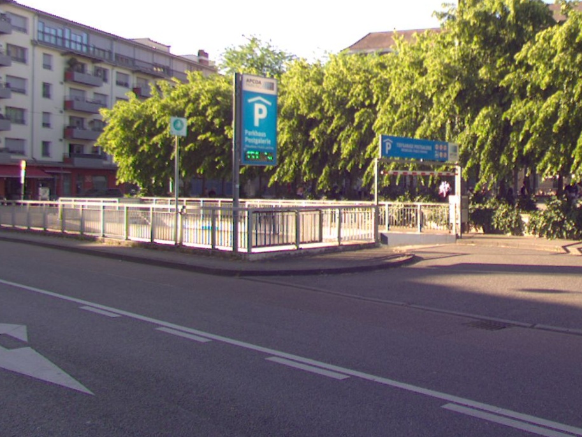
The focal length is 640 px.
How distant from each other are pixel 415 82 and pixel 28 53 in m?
51.9

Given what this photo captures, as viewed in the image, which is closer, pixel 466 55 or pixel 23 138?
pixel 466 55

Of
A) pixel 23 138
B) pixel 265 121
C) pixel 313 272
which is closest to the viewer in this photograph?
pixel 313 272

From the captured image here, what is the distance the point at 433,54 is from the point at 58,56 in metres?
55.0

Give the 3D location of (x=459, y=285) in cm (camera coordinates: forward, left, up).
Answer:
(1055, -287, -111)

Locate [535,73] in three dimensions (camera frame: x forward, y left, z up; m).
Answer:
(17.41, -7.10, 4.07)

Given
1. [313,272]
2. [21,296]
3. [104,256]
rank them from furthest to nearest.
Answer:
[104,256]
[313,272]
[21,296]

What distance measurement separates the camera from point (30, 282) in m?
11.9

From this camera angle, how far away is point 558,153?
16.0 m

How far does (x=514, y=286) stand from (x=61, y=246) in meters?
13.1

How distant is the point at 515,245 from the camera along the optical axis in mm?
17039

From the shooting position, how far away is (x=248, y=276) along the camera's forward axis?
12368 mm

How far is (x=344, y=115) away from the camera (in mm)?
26689

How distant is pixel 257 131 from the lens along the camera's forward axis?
48.3ft

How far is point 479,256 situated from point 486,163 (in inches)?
200

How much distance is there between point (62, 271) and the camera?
13604 mm

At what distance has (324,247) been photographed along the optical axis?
17.5m

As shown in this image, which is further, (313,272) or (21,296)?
(313,272)

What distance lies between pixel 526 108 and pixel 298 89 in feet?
46.5

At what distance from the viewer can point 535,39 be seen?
1712cm

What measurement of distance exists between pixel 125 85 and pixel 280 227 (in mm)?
67073

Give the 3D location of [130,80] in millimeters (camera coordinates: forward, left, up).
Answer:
(77241, 18134, 15632)
